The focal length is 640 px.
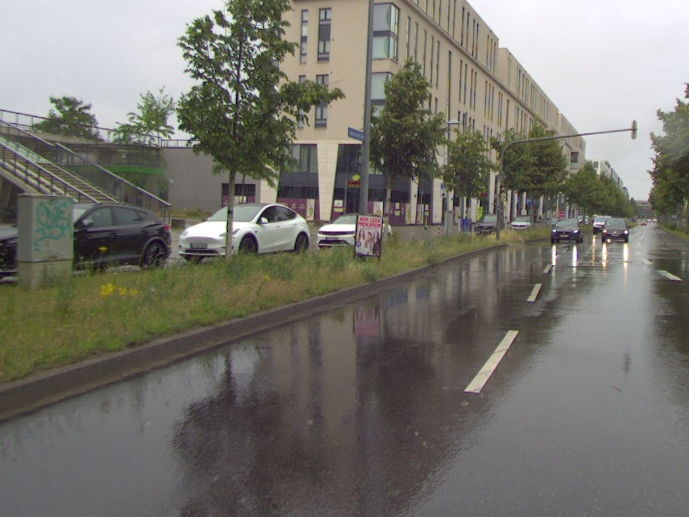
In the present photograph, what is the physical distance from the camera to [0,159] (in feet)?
125

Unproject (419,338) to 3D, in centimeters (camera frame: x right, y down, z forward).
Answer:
(251, 252, 2109)

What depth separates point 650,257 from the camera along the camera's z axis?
22.5m

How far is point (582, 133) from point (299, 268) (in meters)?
24.9

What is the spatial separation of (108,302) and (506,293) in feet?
107

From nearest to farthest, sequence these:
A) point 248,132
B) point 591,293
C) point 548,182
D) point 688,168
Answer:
point 591,293, point 248,132, point 688,168, point 548,182

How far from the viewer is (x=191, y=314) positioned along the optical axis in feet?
24.6

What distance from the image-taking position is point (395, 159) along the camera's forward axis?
20.7 metres

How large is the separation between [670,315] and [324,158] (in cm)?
4858

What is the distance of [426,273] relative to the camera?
15521 millimetres

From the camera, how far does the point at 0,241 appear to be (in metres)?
11.6

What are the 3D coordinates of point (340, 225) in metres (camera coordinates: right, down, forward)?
(-0.10, -1.22, 24.42)

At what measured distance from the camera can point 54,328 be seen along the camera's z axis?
21.4 ft

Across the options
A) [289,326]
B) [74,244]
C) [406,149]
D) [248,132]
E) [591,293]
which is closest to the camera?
[289,326]

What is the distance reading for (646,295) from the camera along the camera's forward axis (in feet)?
36.8

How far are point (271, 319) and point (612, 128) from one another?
28109mm

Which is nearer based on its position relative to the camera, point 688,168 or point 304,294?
point 304,294

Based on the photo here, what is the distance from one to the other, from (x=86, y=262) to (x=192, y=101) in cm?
403

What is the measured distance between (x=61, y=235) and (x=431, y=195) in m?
57.1

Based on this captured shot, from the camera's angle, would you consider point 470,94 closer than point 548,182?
No

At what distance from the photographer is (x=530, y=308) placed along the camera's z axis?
32.0ft

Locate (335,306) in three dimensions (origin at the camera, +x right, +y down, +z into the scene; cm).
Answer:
(-12, 73, 1021)

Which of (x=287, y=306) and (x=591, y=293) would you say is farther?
(x=591, y=293)
